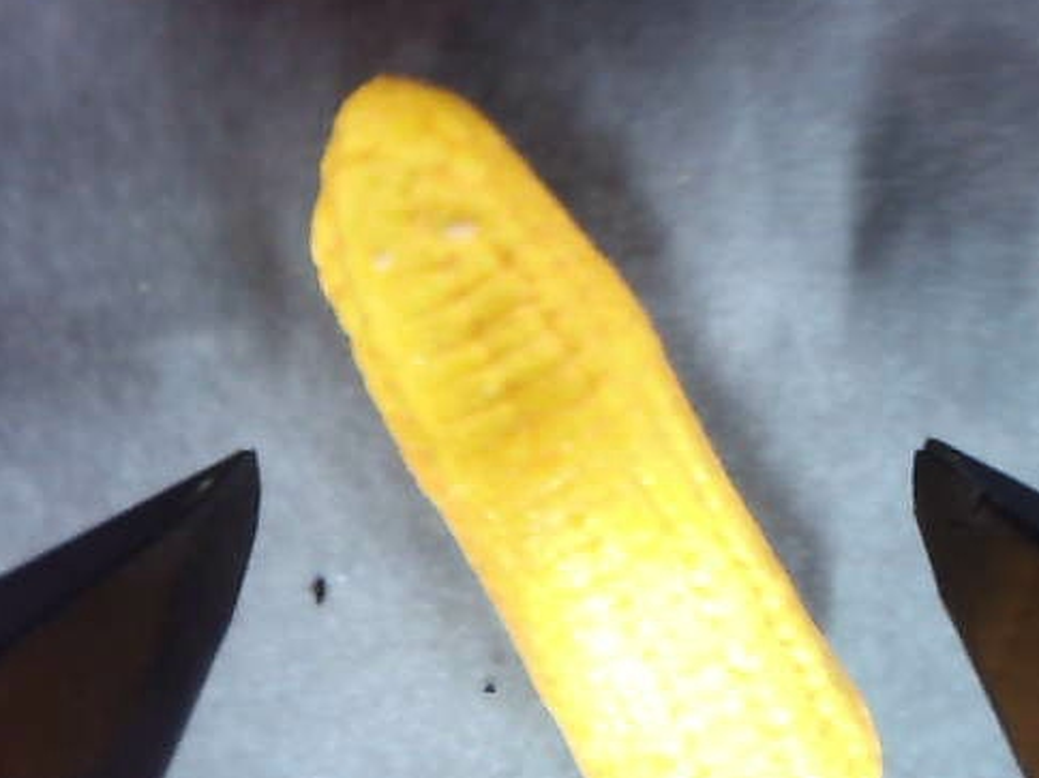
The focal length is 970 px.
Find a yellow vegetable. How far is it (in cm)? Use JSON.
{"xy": [577, 491], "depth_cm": 12.4}
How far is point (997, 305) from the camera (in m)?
0.173
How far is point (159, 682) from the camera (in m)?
0.103
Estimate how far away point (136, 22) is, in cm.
13.9
